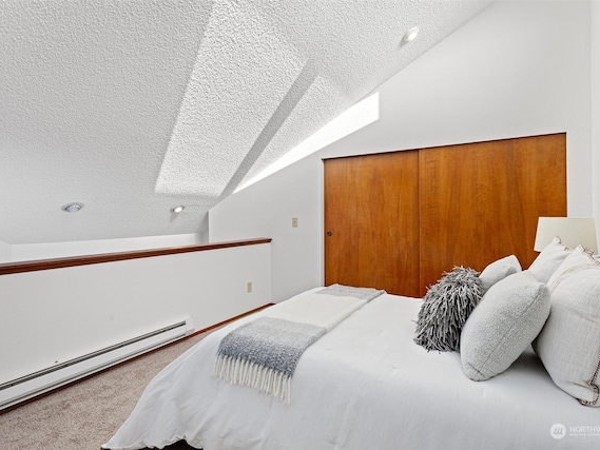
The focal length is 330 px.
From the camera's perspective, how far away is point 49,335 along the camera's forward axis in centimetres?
198

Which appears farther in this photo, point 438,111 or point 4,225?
point 438,111

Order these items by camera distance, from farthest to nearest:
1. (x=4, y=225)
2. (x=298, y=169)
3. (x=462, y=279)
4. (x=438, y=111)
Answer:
(x=298, y=169)
(x=438, y=111)
(x=4, y=225)
(x=462, y=279)

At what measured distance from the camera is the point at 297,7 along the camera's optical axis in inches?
79.4

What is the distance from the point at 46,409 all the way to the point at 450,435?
6.75 feet

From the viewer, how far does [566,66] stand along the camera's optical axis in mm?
2629

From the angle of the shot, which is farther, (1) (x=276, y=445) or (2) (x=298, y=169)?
(2) (x=298, y=169)

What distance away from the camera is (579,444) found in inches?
34.4

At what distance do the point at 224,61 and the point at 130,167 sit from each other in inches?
43.9

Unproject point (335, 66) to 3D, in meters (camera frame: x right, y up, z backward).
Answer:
(0.29, 1.30, -2.73)

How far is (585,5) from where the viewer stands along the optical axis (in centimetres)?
256

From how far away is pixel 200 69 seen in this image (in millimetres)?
1986

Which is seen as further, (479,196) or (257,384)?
(479,196)

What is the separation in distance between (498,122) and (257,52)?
6.89 feet

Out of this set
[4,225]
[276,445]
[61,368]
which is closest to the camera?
[276,445]

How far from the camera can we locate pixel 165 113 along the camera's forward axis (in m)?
2.16

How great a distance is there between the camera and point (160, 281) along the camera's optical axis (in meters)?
2.65

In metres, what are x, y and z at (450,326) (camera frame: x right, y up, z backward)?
(0.61, -0.41, -1.35)

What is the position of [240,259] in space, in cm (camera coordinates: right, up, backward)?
(-63, -37, -351)

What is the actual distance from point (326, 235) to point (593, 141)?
233 centimetres

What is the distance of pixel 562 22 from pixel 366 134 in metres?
1.71

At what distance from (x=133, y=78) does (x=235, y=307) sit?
2.36 m

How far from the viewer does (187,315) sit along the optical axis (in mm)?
2870
